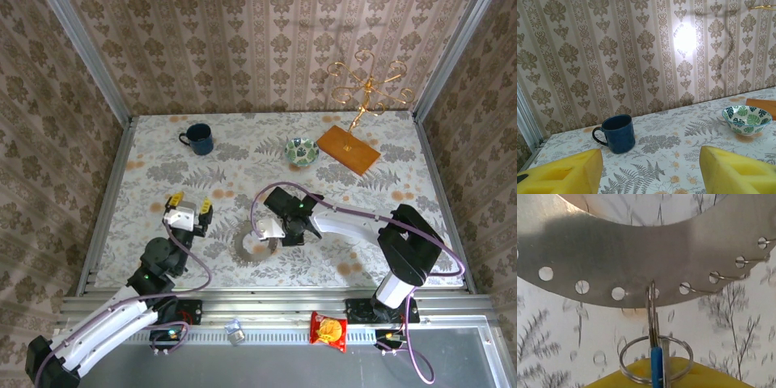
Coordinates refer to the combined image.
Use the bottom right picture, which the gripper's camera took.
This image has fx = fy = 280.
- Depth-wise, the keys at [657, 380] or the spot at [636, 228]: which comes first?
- the keys at [657, 380]
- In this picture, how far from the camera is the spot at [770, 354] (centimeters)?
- around 14.9 cm
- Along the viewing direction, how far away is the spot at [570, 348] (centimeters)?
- around 13.0 cm
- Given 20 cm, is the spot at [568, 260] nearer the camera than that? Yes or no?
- yes
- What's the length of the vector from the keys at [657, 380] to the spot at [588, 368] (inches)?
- around 2.9 in
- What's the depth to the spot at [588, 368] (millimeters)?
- around 135 mm
